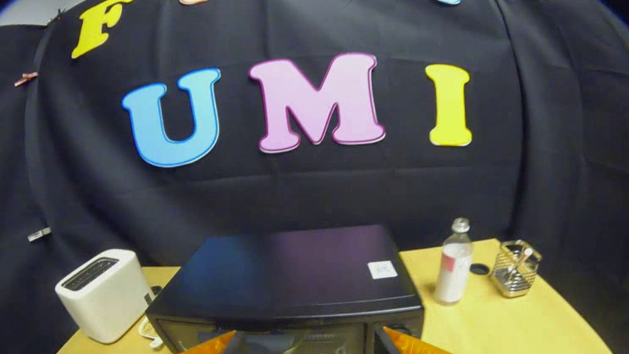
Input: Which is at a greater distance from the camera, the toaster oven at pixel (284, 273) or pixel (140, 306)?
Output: My answer is pixel (140, 306).
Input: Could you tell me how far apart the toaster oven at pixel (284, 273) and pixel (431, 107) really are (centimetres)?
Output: Looks like 73.9 centimetres.
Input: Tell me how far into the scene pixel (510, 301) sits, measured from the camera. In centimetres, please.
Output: 42.0 centimetres, roughly.
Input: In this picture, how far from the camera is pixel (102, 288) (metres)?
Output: Close to 0.375 metres.
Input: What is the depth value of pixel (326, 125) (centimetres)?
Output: The depth is 78.4 centimetres.
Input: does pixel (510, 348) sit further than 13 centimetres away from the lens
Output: Yes
